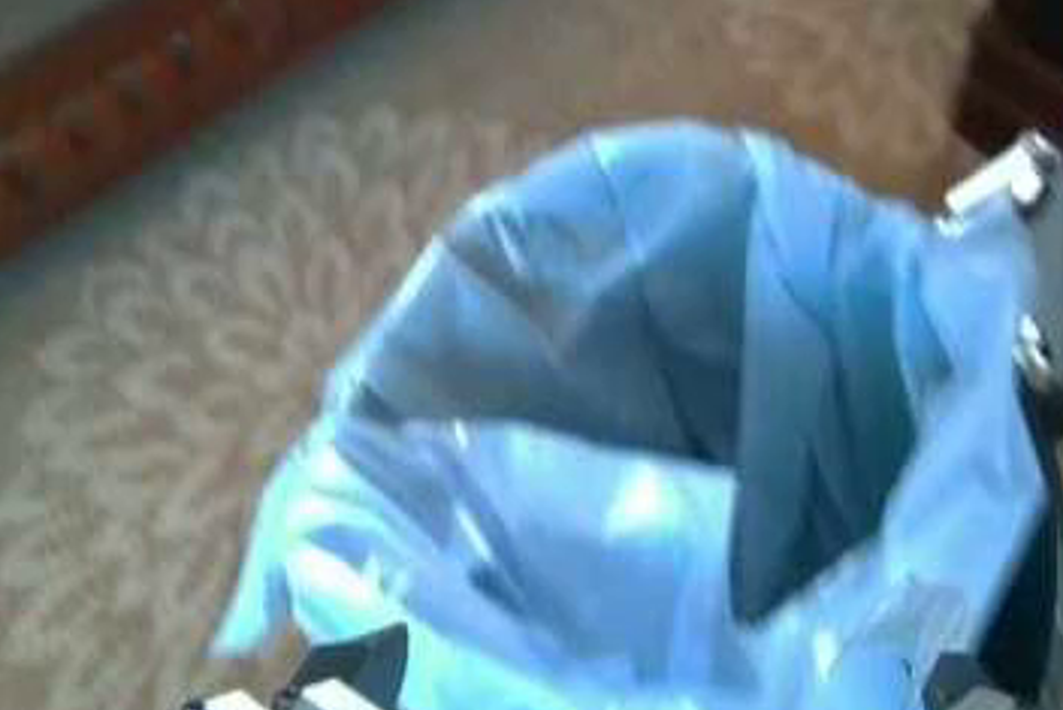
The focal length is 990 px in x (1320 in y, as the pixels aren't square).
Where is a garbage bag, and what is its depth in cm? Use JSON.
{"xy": [693, 342], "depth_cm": 37.4}
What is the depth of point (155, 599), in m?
0.586
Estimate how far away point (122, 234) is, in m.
0.762
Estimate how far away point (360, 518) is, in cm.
29.5
